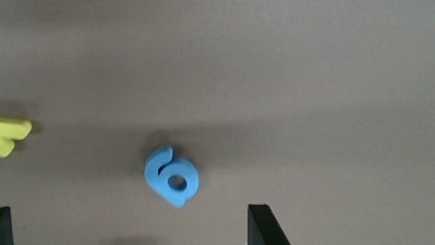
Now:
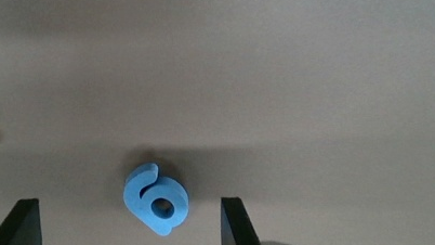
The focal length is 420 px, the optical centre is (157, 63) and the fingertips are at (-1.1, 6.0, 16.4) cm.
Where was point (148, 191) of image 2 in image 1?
[165, 169]
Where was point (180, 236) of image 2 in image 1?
[192, 207]
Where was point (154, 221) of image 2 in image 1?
[170, 195]
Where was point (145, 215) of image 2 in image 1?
[163, 190]
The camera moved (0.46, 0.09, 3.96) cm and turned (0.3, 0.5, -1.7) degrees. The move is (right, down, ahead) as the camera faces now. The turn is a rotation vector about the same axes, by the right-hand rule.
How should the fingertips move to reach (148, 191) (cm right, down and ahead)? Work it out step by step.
Same point in image 1: (165, 169)
Lens distortion: small
With the camera's turn undone = (165, 169) rotated by (-0.3, -0.5, 1.7) degrees = (158, 171)
Shift in y = 171 - 191 = -20 px
Pixels from centre = 171 - 63 = 108 px
Depth = (focal length * move down - pixels from centre * move ahead) / shift = (420 * 0.09 - 108 * 3.96) / (-20) = (37.8 - 427.68) / (-20) = -389.88 / (-20) = 19.5 cm
Right of the camera = (x - centre x) * depth / focal length = (148 - 157) * 19.5 / 420 = -0.4 cm
Down from the camera = (y - centre y) * depth / focal length = (191 - 63) * 19.5 / 420 = 5.9 cm
Offset = (right, down, depth) - fingertips = (-0.4, 5.9, 19.5) - (-1.1, 6.0, 16.4) = (0.7, -0.1, 3.1) cm
Between the fingers? no
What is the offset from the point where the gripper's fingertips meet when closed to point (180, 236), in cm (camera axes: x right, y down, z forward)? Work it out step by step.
Same point in image 1: (192, 207)
Lens distortion: small
With the camera's turn undone = (192, 207) rotated by (-0.3, -0.5, 1.7) degrees = (184, 210)
Shift in y = 210 - 236 = -26 px
Pixels from centre = 210 - 63 = 147 px
Depth = (focal length * move down - pixels from centre * move ahead) / shift = (420 * 0.09 - 147 * 3.96) / (-26) = (37.8 - 582.12) / (-26) = -544.32 / (-26) = 20.9 cm
Right of the camera = (x - centre x) * depth / focal length = (180 - 157) * 20.9 / 420 = 1.1 cm
Down from the camera = (y - centre y) * depth / focal length = (236 - 63) * 20.9 / 420 = 8.6 cm
Offset = (right, down, depth) - fingertips = (1.1, 8.6, 20.9) - (-1.1, 6.0, 16.4) = (2.2, 2.6, 4.5) cm
Between the fingers? no
